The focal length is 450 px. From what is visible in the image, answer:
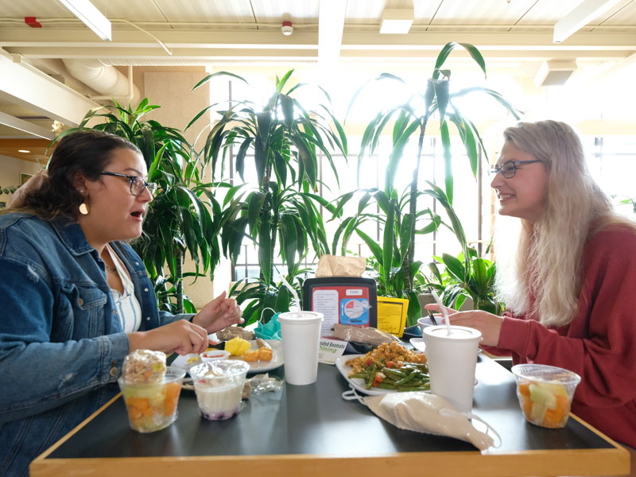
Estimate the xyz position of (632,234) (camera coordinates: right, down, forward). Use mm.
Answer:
(877, -12, 1216)

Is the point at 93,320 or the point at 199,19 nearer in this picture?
the point at 93,320

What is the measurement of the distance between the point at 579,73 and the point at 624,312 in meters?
5.80

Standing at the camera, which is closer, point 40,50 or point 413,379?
point 413,379

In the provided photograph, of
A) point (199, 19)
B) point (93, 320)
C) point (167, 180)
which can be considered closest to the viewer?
point (93, 320)

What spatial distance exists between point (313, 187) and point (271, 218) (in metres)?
0.28

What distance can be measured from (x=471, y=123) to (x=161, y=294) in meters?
2.04

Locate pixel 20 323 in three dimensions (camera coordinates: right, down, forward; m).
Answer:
(-0.70, 0.20, 1.07)

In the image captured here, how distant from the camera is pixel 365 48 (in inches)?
196

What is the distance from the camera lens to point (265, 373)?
1.24 meters

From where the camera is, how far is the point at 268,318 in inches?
89.0

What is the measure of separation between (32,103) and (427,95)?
482cm

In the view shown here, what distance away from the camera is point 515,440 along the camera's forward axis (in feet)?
2.76

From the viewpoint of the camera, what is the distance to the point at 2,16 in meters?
4.39

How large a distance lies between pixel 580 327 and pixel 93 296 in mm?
1419

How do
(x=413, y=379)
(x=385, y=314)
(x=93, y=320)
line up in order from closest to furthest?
(x=413, y=379) < (x=93, y=320) < (x=385, y=314)

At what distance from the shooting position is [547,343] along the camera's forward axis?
116 cm

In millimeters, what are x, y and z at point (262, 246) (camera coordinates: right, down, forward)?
(-281, 39, 2294)

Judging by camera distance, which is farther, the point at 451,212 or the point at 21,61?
the point at 21,61

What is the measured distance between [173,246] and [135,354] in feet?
6.61

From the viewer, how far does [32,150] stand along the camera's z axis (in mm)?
9671

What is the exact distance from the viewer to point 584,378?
1.13 meters

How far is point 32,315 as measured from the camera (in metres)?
1.10
